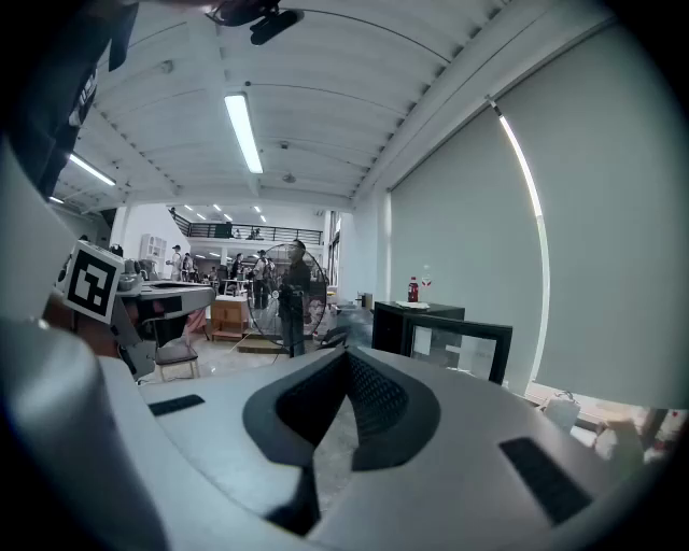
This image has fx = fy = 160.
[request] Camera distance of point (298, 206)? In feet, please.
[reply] 10.8
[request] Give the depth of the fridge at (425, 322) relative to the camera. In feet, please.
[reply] 1.8
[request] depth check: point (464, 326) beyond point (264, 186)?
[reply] No.
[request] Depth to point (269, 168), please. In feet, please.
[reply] 7.7
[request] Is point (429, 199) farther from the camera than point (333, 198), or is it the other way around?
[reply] point (333, 198)
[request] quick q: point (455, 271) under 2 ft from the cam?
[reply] No.
